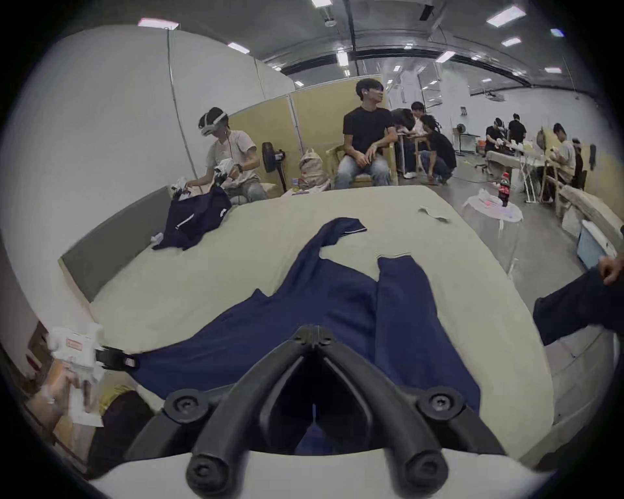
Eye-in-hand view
Out of the surface at (264, 194) and the surface at (163, 240), which one is the farther away? Reply in plain English.
Of the two, the surface at (264, 194) and the surface at (163, 240), the farther is the surface at (264, 194).
Out of the surface at (409, 226) and the surface at (200, 318), which one is the farther away? Reply in plain English.
Of the two, the surface at (409, 226) and the surface at (200, 318), the farther is the surface at (409, 226).
Out of the surface at (214, 361) and the surface at (301, 137), which one is the farther away? Reply in plain English.
Of the two, the surface at (214, 361) and the surface at (301, 137), the farther is the surface at (301, 137).
Is the surface at (172, 287) nearer than 0.2 m to the camera or not?
No
Between the surface at (200, 318) and the surface at (214, 361), what's the distance? Use m. Reply in plain English.
Measured in 3D, the distance from the surface at (200, 318) to the surface at (214, 361) is 0.158 m.
Tell me how far it is between the surface at (172, 287) and the surface at (409, 226). Use m. Reply in plain English.
The actual distance between the surface at (172, 287) and the surface at (409, 226) is close to 0.847 m.
